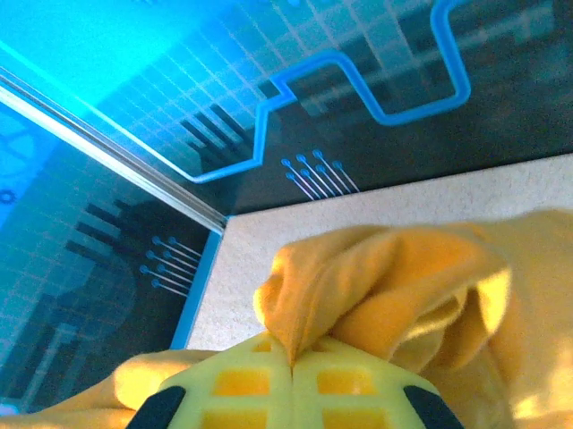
I'd like the distance from the camera to the spot at <22, 101>. A rough figure will do. 63 centimetres
I'd like the distance from the camera to the spot at <229, 279>. A rough figure will do. 80 centimetres
Tell me the distance between the spot at <57, 217> and the spot at <22, 101>. A rough figure will do. 22 centimetres
